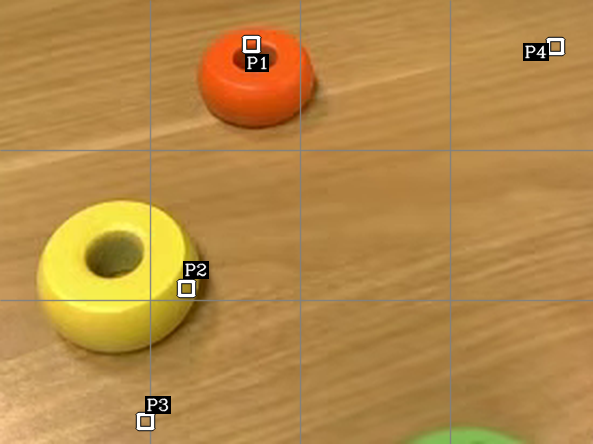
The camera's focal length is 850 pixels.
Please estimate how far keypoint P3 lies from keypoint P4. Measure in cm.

22.3 cm.

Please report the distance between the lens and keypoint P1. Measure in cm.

31.8 cm.

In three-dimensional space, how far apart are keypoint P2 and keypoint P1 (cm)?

11.3 cm.

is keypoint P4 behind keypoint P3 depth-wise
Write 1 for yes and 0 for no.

1

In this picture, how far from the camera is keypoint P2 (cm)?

24.7 cm.

